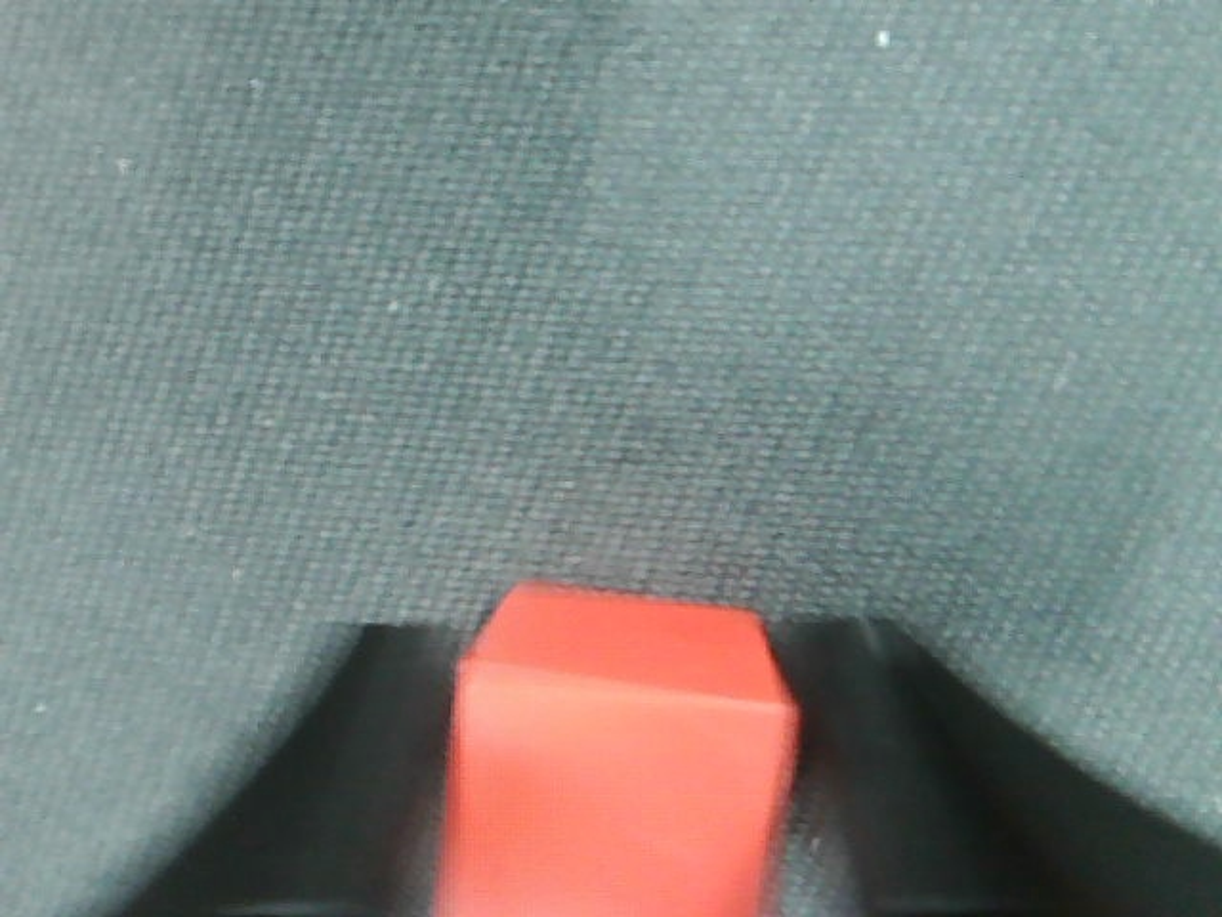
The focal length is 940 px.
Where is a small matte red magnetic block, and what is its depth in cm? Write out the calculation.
Location: (625, 734)
Edge pixels: (450, 746), (789, 775)
Apparent size = sqrt((789 - 450)**2 + (775 - 746)**2) = 340 px
Real size ~ 3.4 cm
Depth = focal length * real size / apparent size = 940 * 3.4 / 340 = 9.4 cm
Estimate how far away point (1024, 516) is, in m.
0.117
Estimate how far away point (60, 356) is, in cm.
12.1
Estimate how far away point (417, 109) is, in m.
0.116
